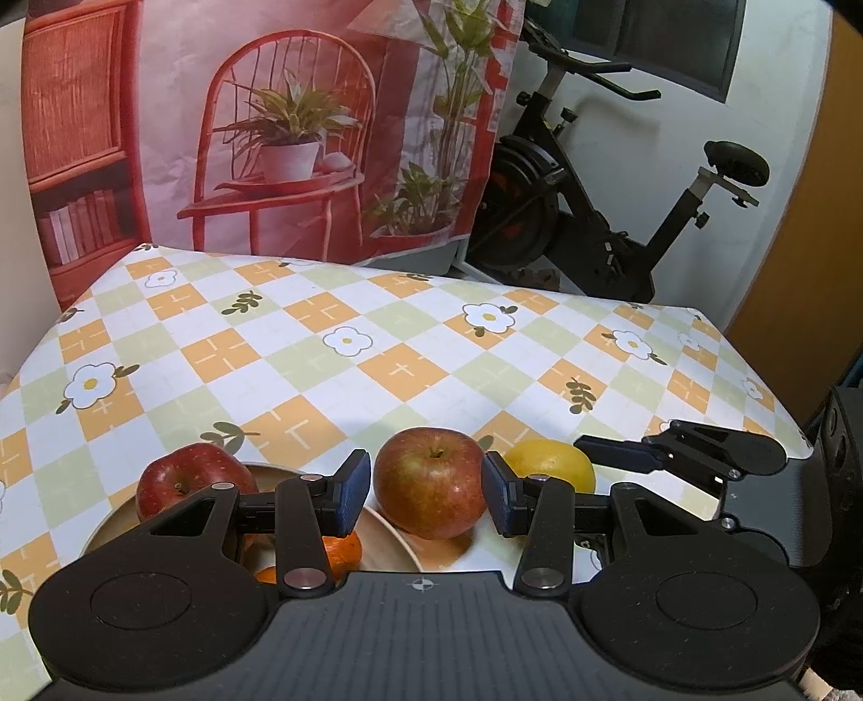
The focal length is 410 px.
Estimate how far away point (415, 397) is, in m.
0.31
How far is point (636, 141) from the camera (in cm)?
111.8
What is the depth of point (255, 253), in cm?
79.6
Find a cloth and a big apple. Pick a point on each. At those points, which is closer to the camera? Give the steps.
Cloth: pixel (345, 345), depth ≈ 34.6 cm
Big apple: pixel (429, 482), depth ≈ 19.2 cm
Comparison: 19.2 < 34.6
Closer to the camera: big apple
